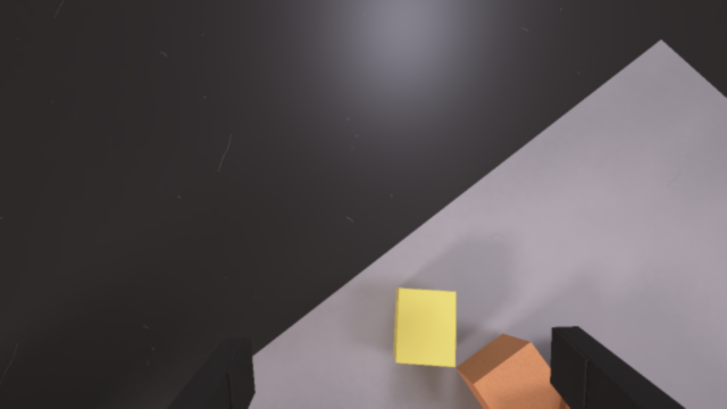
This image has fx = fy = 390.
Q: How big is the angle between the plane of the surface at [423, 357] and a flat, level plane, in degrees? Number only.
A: 0
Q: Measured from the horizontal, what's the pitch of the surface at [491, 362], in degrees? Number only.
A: 89
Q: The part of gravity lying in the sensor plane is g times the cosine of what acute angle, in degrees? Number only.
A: 77
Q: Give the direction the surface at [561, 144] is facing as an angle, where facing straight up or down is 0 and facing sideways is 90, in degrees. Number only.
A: 0
